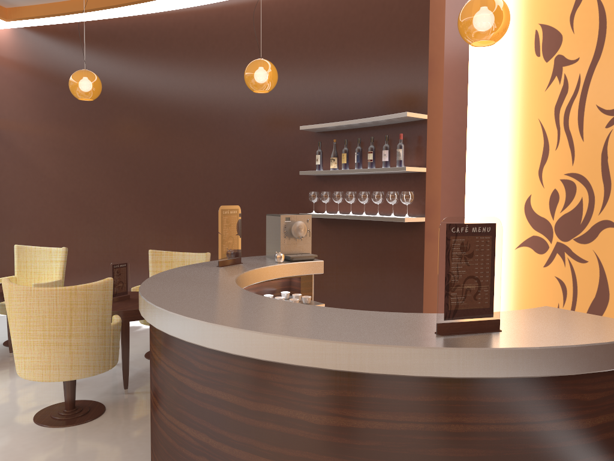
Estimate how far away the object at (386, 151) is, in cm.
471.2
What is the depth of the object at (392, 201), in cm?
468.1
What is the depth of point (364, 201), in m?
4.87
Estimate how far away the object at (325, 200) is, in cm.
528.2
